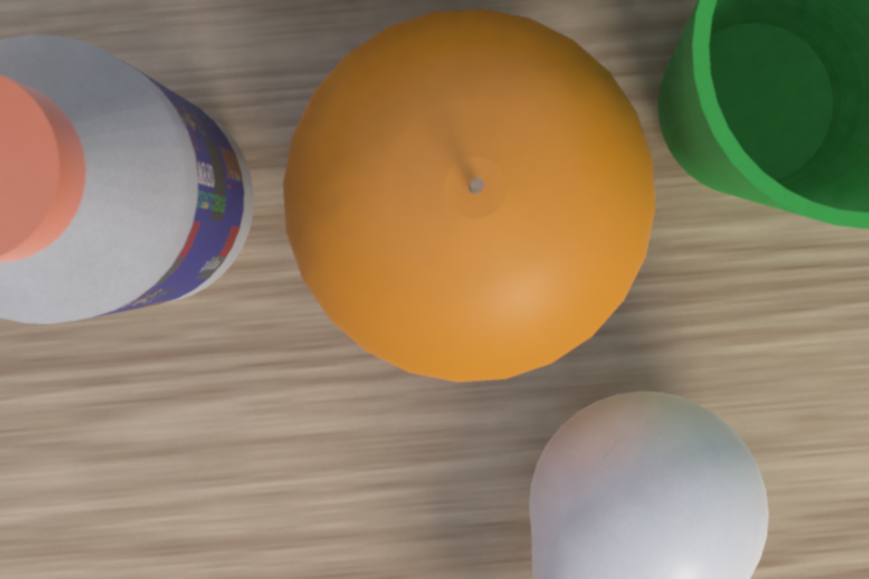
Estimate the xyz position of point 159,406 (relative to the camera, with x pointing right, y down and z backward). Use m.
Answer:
(-0.070, 0.030, -0.284)

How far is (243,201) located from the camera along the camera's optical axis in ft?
0.874

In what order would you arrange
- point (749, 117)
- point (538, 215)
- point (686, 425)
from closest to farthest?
1. point (538, 215)
2. point (686, 425)
3. point (749, 117)

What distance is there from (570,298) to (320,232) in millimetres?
51

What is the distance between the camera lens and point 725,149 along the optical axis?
203 millimetres

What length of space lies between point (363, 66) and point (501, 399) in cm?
10.1

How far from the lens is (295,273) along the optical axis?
28.3 cm

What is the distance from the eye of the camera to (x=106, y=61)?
0.658 ft

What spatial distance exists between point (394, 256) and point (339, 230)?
13 millimetres

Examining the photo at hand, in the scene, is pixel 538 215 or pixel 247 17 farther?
pixel 247 17

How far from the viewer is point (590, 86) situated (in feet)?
0.722

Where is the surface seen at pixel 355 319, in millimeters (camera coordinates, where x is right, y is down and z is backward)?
(-16, 6, -227)

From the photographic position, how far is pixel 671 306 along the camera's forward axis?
0.284 m

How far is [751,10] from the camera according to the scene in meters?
0.268

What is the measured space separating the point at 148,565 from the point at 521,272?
0.138 meters

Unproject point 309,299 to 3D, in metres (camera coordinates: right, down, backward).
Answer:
(-0.032, 0.003, -0.284)

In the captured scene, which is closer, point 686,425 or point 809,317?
point 686,425

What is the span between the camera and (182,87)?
282 millimetres

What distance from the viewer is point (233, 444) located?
285 mm

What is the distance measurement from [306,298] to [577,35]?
3.76 inches

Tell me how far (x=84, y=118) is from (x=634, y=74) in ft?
0.482

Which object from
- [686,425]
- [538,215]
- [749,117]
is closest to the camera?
[538,215]

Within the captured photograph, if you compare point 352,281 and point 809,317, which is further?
point 809,317
